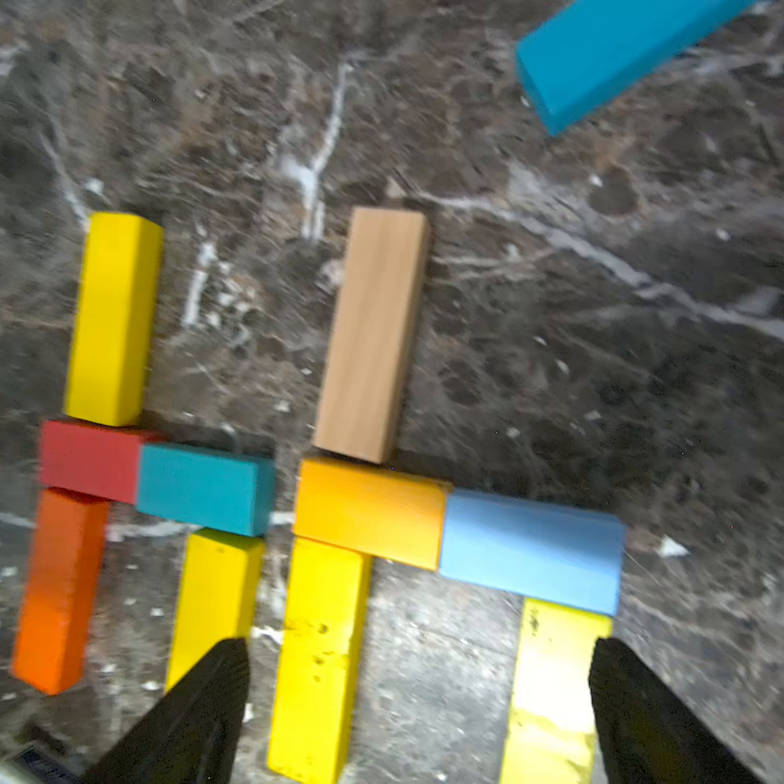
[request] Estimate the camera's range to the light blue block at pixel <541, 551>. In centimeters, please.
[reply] I'd estimate 15.3 cm.
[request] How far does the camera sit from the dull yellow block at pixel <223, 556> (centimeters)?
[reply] 18.6 cm or so.
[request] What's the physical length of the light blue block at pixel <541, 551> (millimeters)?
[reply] My estimate is 60 mm.
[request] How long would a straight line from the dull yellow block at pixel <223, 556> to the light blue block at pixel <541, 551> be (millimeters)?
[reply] Straight line: 130 mm.
